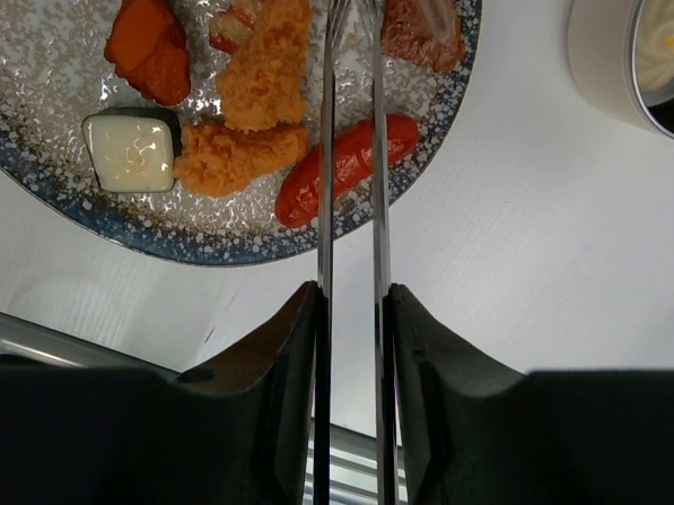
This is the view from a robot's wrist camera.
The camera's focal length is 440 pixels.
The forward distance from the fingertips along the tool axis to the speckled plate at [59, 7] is 0.14 m.
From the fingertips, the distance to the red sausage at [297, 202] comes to 0.11 m.
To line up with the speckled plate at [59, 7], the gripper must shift left.
